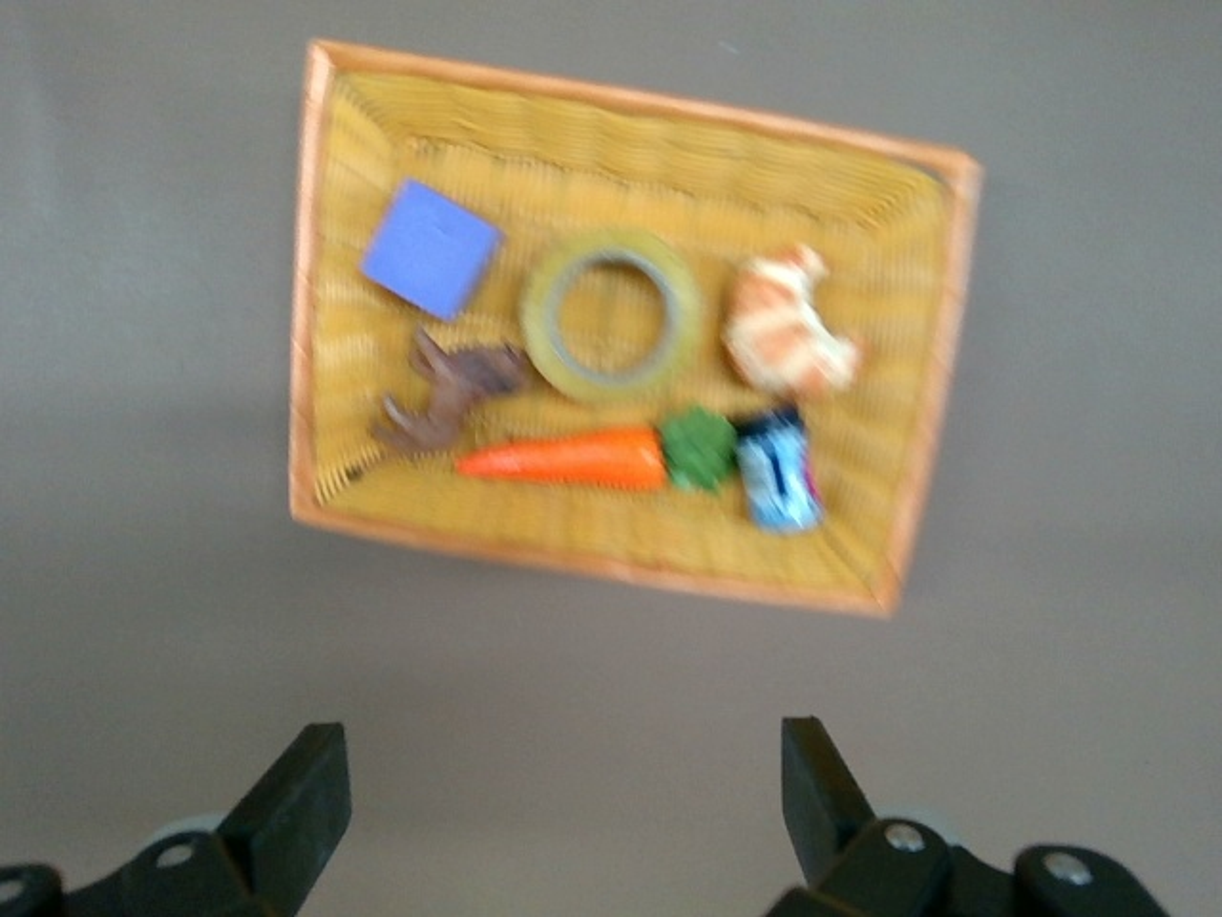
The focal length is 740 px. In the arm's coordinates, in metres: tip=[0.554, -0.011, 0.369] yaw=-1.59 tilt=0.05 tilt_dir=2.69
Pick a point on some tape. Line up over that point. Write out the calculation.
Tape: pixel (638, 249)
Going straight down, the gripper lands at: (605, 470)
Gap right in the picture ≈ 0.023 m
Gap up in the picture ≈ 0.141 m
Picture right, in the arm's axes = (cos(yaw), sin(yaw)) = (cos(-1.59), sin(-1.59)) = (-0.019, -1.000)
Picture up, in the arm's axes = (-sin(yaw), cos(yaw)) = (1.000, -0.019)
Move = gap right × picture right + gap up × picture up = 0.023 × (-0.019, -1.000) + 0.141 × (1.000, -0.019) = (0.141, -0.026) m
New position = tip + move = (0.554, -0.011) + (0.141, -0.026) = (0.695, -0.037) m
Distance to move = √(0.141² + (-0.026)²) = 0.143 m
Lined up before moving (within 0.02 m)? 0.143 ≥ 0.02, so no
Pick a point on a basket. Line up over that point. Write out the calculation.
Basket: pixel (554, 157)
Going straight down, the gripper lands at: (605, 470)
Gap right in the picture ≈ -0.030 m
Gap up in the picture ≈ 0.201 m
Picture right, in the arm's axes = (cos(yaw), sin(yaw)) = (cos(-1.59), sin(-1.59)) = (-0.019, -1.000)
Picture up, in the arm's axes = (-sin(yaw), cos(yaw)) = (1.000, -0.019)
Move = gap right × picture right + gap up × picture up = -0.030 × (-0.019, -1.000) + 0.201 × (1.000, -0.019) = (0.202, 0.026) m
New position = tip + move = (0.554, -0.011) + (0.202, 0.026) = (0.756, 0.015) m
Distance to move = √(0.202² + 0.026²) = 0.204 m
Lined up before moving (within 0.02 m)? 0.204 ≥ 0.02, so no
